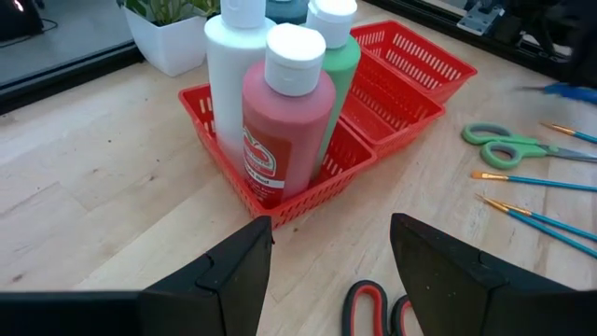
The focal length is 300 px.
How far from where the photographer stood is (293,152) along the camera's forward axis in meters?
0.175

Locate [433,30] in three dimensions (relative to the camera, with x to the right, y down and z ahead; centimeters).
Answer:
(26.1, -27.8, 59.2)

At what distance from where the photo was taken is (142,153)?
0.959 feet

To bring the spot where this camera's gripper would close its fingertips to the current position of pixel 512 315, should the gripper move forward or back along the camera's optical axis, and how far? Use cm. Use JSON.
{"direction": "back", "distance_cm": 5.8}

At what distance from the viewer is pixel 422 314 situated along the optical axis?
0.084 m

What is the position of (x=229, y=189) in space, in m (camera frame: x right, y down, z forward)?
(-0.066, 0.017, 0.279)

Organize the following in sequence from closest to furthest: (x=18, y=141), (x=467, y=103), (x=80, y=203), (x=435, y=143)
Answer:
(x=80, y=203) → (x=18, y=141) → (x=435, y=143) → (x=467, y=103)

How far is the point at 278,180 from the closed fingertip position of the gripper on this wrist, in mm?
91

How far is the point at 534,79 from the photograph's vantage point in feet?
1.706

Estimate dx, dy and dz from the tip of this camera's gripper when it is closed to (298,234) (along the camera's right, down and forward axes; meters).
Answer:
(-0.013, 0.036, 0.151)

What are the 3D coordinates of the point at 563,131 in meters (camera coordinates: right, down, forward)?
(0.372, -0.056, 0.423)

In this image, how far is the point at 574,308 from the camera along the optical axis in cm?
4.1

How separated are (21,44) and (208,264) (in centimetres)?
264.8

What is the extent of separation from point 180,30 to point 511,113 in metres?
0.461

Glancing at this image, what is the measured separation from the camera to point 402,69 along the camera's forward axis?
1.499 ft

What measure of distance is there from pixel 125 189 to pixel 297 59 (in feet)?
0.690

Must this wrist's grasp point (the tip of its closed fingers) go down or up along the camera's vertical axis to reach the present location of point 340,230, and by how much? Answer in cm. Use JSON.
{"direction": "down", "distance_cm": 3.3}

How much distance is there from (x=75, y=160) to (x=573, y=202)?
52.1cm

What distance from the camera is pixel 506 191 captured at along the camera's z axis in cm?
33.1

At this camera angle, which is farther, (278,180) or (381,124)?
(381,124)

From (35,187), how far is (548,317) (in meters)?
0.333

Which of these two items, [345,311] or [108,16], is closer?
[345,311]

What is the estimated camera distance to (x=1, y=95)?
0.954ft

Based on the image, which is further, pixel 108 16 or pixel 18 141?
pixel 108 16

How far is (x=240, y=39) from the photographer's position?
182 mm

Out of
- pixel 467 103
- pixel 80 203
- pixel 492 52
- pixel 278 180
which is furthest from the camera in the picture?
pixel 492 52

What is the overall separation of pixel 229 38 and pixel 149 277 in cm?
17.6
